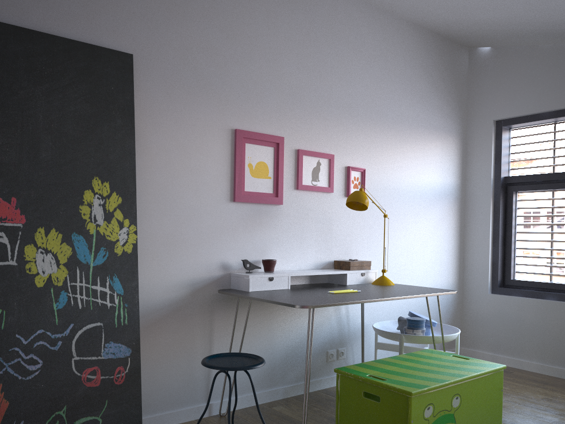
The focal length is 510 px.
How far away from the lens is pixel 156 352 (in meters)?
2.77

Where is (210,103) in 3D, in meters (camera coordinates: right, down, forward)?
(-0.42, -0.63, 3.03)

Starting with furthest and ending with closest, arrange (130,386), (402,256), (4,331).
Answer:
1. (402,256)
2. (130,386)
3. (4,331)

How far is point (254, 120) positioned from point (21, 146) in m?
1.38

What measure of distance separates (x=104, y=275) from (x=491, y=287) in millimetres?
3415

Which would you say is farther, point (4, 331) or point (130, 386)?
point (130, 386)

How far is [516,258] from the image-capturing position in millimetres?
4465

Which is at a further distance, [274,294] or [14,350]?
[274,294]

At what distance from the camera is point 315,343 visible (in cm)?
351

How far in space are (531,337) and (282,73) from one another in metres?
2.93

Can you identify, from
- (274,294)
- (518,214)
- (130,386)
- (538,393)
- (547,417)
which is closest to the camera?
(130,386)

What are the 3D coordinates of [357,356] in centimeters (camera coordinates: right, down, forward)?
(57, 109, 377)

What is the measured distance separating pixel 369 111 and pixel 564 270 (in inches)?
81.8

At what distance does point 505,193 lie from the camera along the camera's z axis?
4541 millimetres

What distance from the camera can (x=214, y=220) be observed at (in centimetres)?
303

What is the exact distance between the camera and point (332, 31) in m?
3.67

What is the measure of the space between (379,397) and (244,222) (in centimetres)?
129

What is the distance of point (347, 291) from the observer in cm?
297

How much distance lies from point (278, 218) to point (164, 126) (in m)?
0.94

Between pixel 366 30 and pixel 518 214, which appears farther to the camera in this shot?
pixel 518 214

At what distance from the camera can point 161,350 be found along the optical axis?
279 centimetres

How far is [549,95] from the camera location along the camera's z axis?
4167mm

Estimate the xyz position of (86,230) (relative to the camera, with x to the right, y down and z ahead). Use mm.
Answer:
(-939, 89, 2437)
